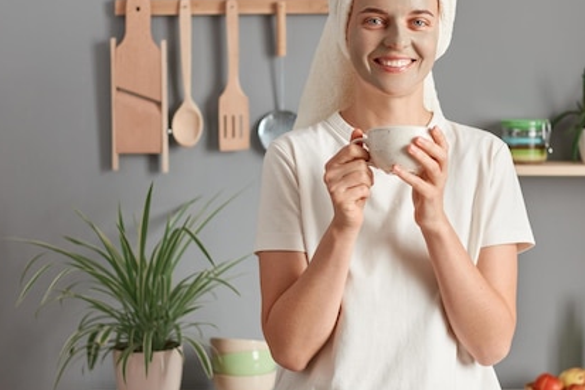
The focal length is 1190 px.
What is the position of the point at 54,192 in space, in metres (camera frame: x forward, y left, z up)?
(2.52, 0.50, 0.01)

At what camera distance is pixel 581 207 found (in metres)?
2.49

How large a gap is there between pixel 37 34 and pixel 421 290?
51.2 inches

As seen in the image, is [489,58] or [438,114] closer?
[438,114]

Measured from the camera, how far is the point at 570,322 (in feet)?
8.22

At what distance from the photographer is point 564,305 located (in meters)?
2.50

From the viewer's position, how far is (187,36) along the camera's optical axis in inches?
96.5

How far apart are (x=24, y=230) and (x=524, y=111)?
1.08 metres

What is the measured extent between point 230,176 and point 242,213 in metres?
0.08

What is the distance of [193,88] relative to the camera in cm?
250

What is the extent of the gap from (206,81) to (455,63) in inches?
20.6

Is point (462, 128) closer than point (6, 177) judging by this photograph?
Yes

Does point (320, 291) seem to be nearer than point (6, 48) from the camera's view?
Yes

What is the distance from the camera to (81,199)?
2515 millimetres

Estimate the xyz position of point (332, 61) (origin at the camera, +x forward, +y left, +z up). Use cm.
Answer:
(166, -6, 19)

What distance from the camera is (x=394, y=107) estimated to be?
1552mm

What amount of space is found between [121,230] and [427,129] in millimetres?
1011

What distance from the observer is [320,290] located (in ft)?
4.76

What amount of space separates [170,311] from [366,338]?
885 mm

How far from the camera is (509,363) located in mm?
2521

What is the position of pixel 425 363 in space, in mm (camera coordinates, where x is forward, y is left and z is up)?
(1476, -165, -209)
